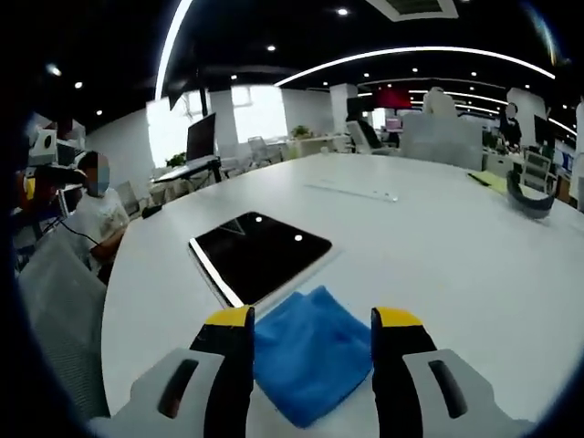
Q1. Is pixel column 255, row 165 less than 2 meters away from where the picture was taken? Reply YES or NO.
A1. NO.

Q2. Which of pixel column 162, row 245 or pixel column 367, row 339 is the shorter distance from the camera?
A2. Pixel column 367, row 339.

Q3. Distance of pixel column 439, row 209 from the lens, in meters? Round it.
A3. 0.32 meters.

